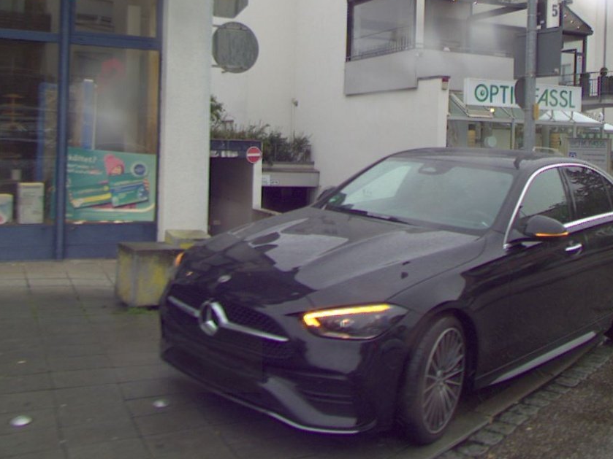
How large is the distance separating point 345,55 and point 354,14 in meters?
1.56

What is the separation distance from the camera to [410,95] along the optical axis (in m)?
23.5

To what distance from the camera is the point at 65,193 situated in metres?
7.77

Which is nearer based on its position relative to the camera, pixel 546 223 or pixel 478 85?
pixel 546 223

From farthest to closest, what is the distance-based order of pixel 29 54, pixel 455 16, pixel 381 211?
pixel 455 16 → pixel 29 54 → pixel 381 211

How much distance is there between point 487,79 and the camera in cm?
2260

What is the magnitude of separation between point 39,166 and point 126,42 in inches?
77.8

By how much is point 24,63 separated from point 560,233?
12.3 metres

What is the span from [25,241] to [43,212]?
0.35m

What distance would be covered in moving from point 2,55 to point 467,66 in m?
14.9

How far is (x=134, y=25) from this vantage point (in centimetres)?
797

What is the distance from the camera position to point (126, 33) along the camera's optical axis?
24.5 feet

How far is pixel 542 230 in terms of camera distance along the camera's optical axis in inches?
172

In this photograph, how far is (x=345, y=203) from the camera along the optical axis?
5414 millimetres

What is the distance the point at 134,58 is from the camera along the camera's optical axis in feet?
26.3

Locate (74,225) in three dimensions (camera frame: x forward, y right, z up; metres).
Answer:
(7.49, -2.38, 0.05)

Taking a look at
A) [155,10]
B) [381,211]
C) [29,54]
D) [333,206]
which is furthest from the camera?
[29,54]

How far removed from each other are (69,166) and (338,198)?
374 centimetres

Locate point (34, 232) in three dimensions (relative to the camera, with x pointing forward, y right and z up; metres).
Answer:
(7.39, -2.75, -0.01)

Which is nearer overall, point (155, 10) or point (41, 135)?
point (41, 135)

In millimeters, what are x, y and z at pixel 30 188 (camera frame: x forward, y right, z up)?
(7358, -2803, 407)

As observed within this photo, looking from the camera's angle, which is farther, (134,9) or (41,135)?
(134,9)

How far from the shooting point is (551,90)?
77.9 feet
